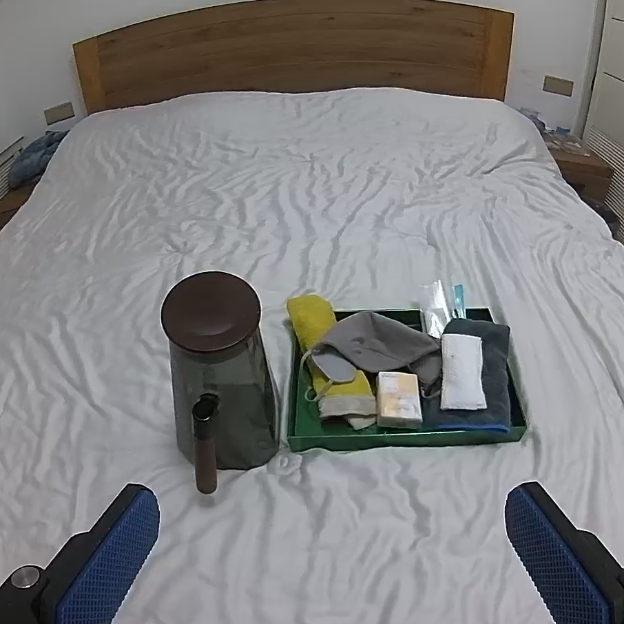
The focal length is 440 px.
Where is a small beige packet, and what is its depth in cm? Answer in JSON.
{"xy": [399, 401], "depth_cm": 54.0}
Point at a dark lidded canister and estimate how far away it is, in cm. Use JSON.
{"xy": [222, 377], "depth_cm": 38.4}
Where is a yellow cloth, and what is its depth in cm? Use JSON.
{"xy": [319, 328], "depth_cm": 62.1}
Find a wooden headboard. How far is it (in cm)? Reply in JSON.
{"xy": [291, 46], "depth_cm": 144.2}
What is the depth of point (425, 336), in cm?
59.0
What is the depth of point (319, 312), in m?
0.644
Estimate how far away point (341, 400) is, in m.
0.544
